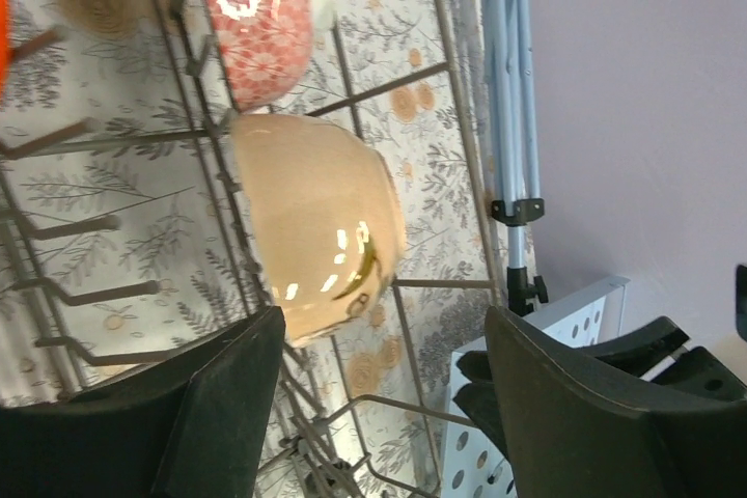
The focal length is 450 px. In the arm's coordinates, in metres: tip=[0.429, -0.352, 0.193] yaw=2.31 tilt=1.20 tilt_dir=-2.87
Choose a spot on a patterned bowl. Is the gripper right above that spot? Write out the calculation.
Patterned bowl: at (264, 30)
Spot straight below the gripper: (301, 308)
Gap right in the image ~ -0.017 m
Gap up in the image ~ 0.113 m
Image right, in the arm's axes = (cos(yaw), sin(yaw)) = (cos(2.31), sin(2.31)) = (-0.674, 0.739)
Image up, in the arm's axes = (-sin(yaw), cos(yaw)) = (-0.739, -0.674)
Move = gap right * image right + gap up * image up = -0.017 * (-0.674, 0.739) + 0.113 * (-0.739, -0.674) = (-0.072, -0.089) m
Goal = tip + move = (0.429, -0.352) + (-0.072, -0.089) = (0.357, -0.441) m
Distance to move = sqrt((-0.072)**2 + (-0.089)**2) = 0.114 m
Lined up (within 0.02 m)? 0.114 >= 0.02, so no
